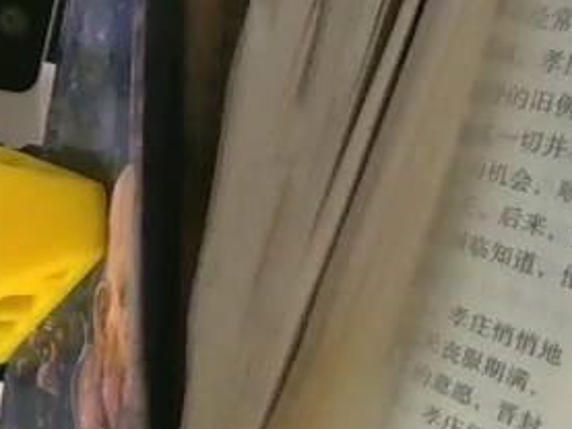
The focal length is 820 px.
### What's the distance to the spot at (x=73, y=285) from the camera position? Use inches.
Approximately 6.6 inches

### What depth would a depth sensor at the camera report for the spot at (x=25, y=347)? Use inches.
Approximately 7.3 inches

### Could you estimate how far the spot at (x=36, y=91) is from the camera? Use inches.
Approximately 9.4 inches

### Depth estimate for the spot at (x=13, y=306), please. Use inches.
Approximately 6.7 inches

### How far is the spot at (x=40, y=345) from where the picture was taken? Use inches.
Approximately 7.0 inches

### Depth estimate for the spot at (x=11, y=211), please. Use inches.
Approximately 6.4 inches

### What's the camera depth reading for the spot at (x=73, y=196)? Use inches.
Approximately 6.4 inches

